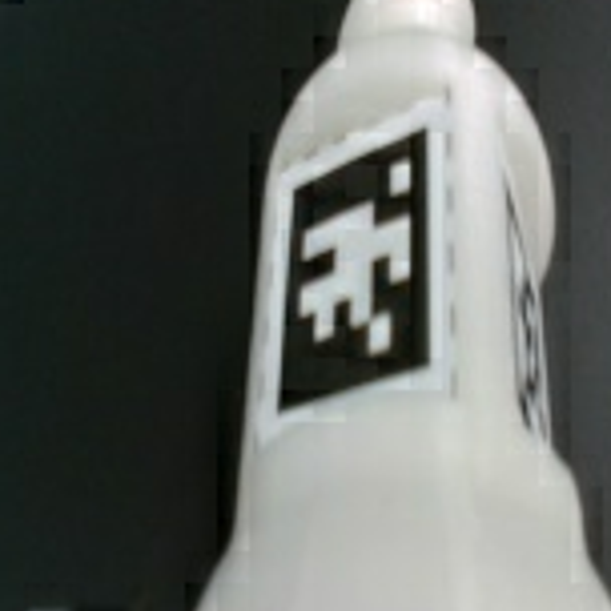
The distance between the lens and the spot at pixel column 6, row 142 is 139 mm.
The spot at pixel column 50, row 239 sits 132 mm from the camera.
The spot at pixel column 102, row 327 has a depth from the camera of 126 mm.
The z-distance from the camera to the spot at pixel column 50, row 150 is 137 mm.
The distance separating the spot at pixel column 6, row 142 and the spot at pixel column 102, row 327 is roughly 35 mm.
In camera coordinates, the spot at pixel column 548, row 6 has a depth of 132 mm.
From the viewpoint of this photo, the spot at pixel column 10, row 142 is 139 mm away.
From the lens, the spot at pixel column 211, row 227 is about 128 mm away.
